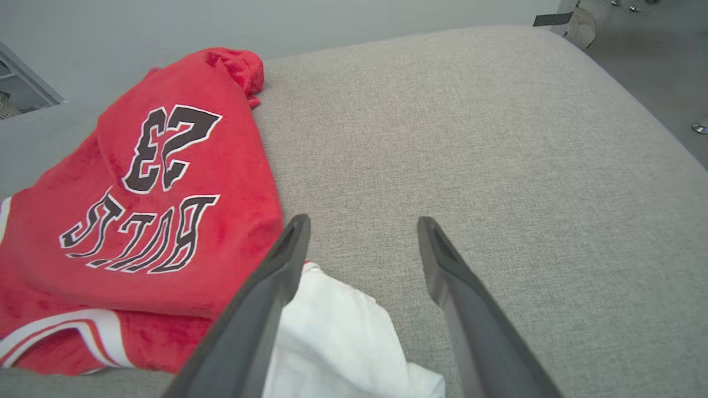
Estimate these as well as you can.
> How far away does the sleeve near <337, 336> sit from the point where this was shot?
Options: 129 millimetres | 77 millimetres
129 millimetres
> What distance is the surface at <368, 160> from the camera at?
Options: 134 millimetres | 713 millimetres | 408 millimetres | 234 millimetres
234 millimetres
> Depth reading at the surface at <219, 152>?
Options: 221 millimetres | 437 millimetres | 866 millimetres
221 millimetres
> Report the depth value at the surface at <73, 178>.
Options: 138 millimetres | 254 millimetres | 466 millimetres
254 millimetres
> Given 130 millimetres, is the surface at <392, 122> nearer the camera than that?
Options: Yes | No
No
